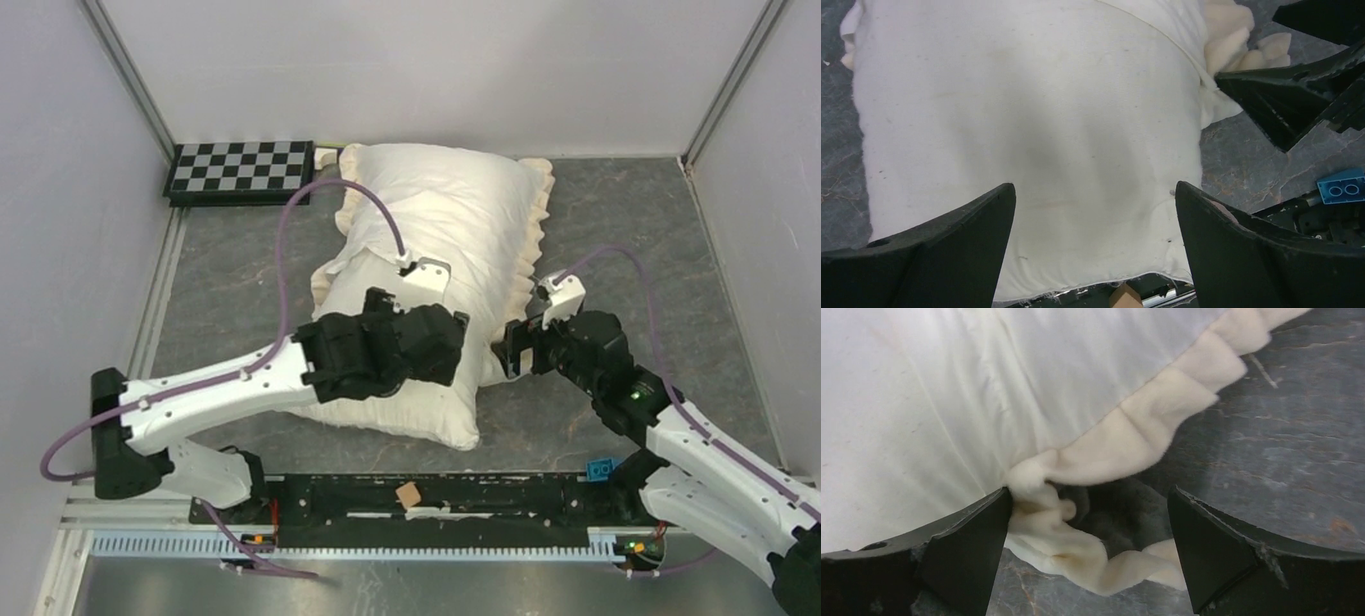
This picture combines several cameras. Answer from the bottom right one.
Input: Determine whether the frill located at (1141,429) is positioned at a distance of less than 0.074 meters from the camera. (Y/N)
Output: N
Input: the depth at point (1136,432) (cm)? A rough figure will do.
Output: 16 centimeters
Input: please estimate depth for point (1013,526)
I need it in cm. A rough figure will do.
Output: 15 centimeters
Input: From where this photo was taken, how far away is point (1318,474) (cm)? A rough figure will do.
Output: 24 centimeters
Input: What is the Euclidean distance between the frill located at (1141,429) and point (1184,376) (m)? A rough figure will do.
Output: 0.05 meters
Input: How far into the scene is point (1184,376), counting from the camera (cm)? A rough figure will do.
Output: 17 centimeters
